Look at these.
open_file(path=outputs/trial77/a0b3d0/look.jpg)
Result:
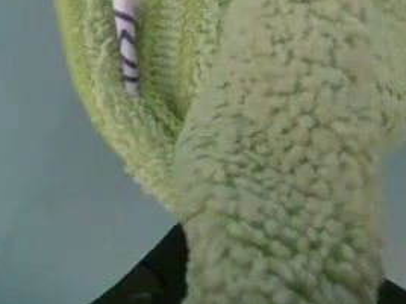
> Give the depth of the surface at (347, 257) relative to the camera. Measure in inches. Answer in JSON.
{"value_in": 2.6}
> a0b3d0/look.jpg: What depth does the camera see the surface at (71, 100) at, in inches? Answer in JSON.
{"value_in": 5.6}
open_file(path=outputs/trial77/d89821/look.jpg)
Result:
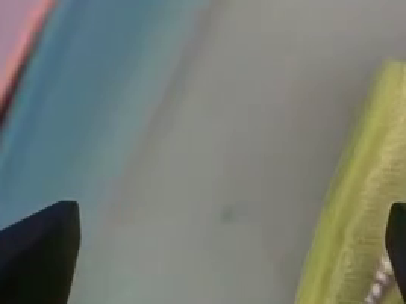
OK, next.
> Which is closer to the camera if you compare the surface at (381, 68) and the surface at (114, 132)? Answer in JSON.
{"value": "surface at (381, 68)"}
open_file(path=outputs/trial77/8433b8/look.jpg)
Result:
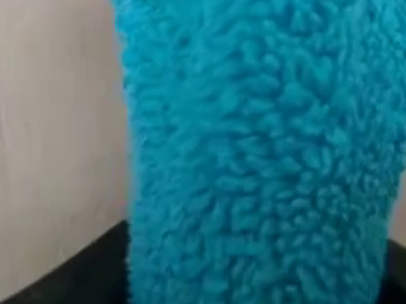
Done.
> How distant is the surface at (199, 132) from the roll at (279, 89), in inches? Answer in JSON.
{"value_in": 0.5}
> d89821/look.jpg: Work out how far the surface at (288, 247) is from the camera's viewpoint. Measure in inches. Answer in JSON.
{"value_in": 6.7}
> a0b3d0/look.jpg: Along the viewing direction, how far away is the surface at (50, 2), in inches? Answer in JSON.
{"value_in": 5.4}
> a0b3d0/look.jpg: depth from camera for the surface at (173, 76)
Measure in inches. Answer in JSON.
{"value_in": 4.9}
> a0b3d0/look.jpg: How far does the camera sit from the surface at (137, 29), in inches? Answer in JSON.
{"value_in": 4.8}
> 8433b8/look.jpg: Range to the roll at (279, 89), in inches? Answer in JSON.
{"value_in": 2.7}
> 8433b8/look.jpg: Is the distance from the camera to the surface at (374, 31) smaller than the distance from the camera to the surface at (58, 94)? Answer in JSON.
{"value": true}
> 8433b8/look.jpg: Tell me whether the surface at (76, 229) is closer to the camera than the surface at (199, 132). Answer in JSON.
{"value": false}
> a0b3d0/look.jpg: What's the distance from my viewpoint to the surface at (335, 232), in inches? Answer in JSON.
{"value_in": 2.7}
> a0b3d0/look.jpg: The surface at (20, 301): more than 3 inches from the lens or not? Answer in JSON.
{"value": true}
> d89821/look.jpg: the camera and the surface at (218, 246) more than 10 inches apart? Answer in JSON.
{"value": false}
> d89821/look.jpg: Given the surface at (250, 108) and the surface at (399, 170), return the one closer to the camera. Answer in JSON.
{"value": "surface at (399, 170)"}
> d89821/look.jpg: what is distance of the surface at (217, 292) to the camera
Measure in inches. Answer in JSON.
{"value_in": 7.0}
